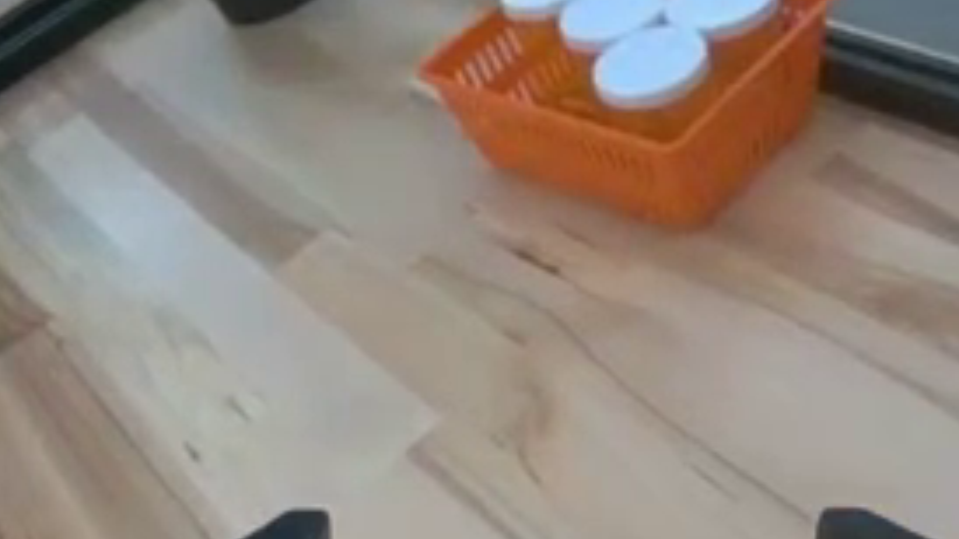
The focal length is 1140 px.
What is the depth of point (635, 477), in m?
0.39
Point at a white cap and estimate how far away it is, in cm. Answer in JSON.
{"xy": [621, 5], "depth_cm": 47.4}
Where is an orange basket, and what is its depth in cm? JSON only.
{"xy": [666, 180], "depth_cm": 44.4}
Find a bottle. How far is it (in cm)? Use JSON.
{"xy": [652, 71], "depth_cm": 43.4}
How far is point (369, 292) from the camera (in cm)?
51.1
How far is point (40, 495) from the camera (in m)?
0.49
